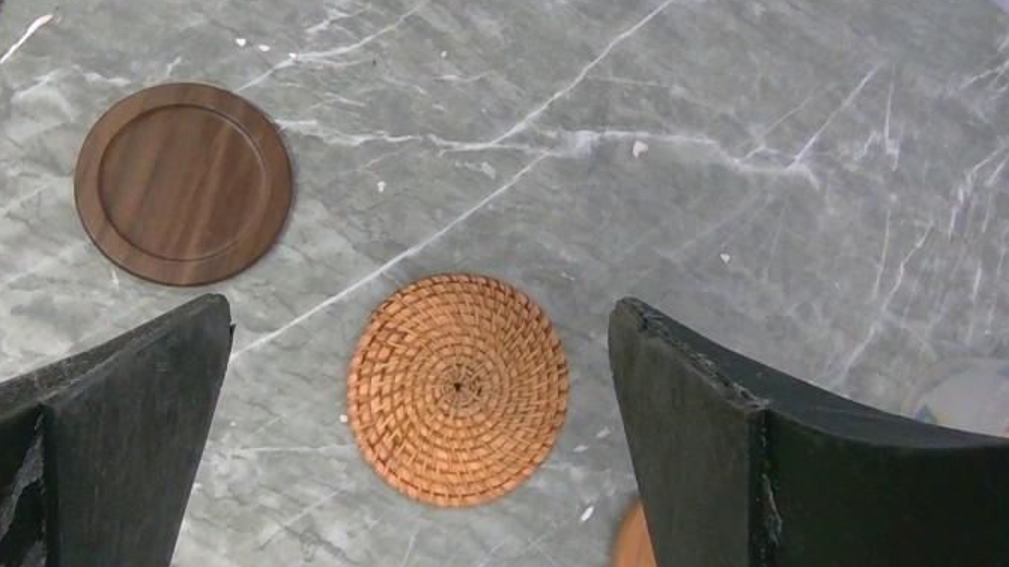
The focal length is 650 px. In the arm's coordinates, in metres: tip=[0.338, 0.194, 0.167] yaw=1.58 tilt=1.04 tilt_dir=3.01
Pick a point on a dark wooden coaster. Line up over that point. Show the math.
Dark wooden coaster: at (181, 175)
Where the gripper would land: (353, 320)
Offset right in the image ~ -0.077 m
Offset up in the image ~ 0.063 m
Image right, in the arm's axes = (cos(yaw), sin(yaw)) = (cos(1.58), sin(1.58)) = (-0.009, 1.000)
Image up, in the arm's axes = (-sin(yaw), cos(yaw)) = (-1.000, -0.009)
Move = offset right * image right + offset up * image up = -0.077 * (-0.009, 1.000) + 0.063 * (-1.000, -0.009) = (-0.062, -0.078) m
New position = tip + move = (0.338, 0.194) + (-0.062, -0.078) = (0.276, 0.116) m
Distance to move = sqrt((-0.062)**2 + (-0.078)**2) = 0.100 m
Lined up before moving (within 0.02 m)? 0.100 >= 0.02, so no
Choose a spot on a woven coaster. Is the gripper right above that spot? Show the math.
Woven coaster: at (460, 373)
Where the gripper would land: (353, 320)
Offset right in the image ~ 0.050 m
Offset up in the image ~ -0.024 m
Image right, in the arm's axes = (cos(yaw), sin(yaw)) = (cos(1.58), sin(1.58)) = (-0.009, 1.000)
Image up, in the arm's axes = (-sin(yaw), cos(yaw)) = (-1.000, -0.009)
Move = offset right * image right + offset up * image up = 0.050 * (-0.009, 1.000) + (-0.024) * (-1.000, -0.009) = (0.024, 0.050) m
New position = tip + move = (0.338, 0.194) + (0.024, 0.050) = (0.362, 0.244) m
Distance to move = sqrt(0.024**2 + 0.050**2) = 0.055 m
Lined up (within 0.02 m)? 0.055 >= 0.02, so no
